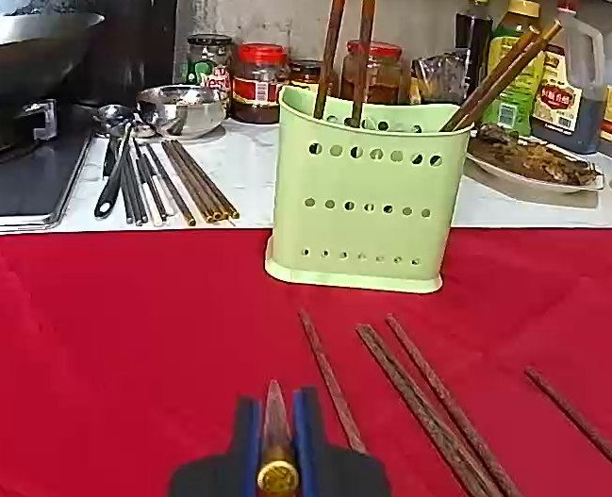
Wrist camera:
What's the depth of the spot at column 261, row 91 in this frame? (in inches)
32.7 inches.
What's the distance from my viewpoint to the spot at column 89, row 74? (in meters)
0.826 meters.
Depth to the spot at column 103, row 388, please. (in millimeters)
318 millimeters.
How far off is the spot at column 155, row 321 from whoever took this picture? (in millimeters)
383 millimeters.
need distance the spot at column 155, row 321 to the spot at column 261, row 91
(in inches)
20.9 inches.
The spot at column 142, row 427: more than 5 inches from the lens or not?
Yes.
